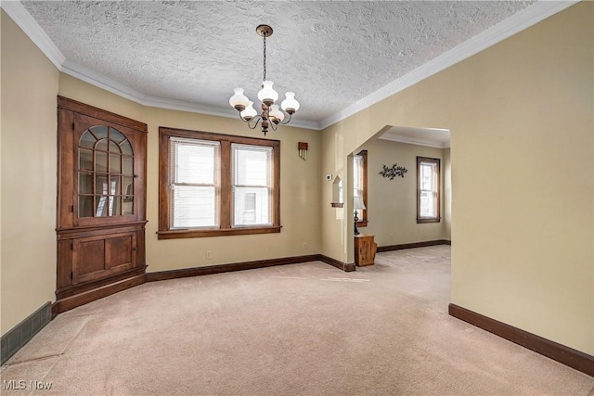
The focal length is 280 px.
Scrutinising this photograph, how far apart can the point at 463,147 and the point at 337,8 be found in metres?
1.85

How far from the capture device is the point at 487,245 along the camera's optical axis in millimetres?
2680

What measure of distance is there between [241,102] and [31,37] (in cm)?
194

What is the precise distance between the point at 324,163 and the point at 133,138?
3.31 metres

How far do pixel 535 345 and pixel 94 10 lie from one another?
15.0ft

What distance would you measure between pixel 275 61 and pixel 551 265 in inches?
127

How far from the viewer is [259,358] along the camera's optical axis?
2.20 meters

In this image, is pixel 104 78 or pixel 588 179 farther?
pixel 104 78

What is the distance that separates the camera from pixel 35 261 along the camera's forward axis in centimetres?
266

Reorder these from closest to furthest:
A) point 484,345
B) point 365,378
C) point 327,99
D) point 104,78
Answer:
1. point 365,378
2. point 484,345
3. point 104,78
4. point 327,99

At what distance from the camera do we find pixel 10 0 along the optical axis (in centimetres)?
214

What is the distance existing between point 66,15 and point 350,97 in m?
3.36

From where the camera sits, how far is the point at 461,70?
2.87 m

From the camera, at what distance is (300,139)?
545 cm

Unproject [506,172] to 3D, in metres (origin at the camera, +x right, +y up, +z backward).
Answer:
(1.91, 0.24, -2.52)

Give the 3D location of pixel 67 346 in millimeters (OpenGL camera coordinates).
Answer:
(-1970, -1273, -2371)

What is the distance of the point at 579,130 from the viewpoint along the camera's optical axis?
2057 millimetres

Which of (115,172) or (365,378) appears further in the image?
(115,172)

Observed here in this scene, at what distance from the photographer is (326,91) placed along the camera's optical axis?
399 cm

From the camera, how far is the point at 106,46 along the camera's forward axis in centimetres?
283

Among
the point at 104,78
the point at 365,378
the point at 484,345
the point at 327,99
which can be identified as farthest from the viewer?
the point at 327,99

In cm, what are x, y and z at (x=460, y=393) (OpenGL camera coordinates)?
(106, -127, -179)
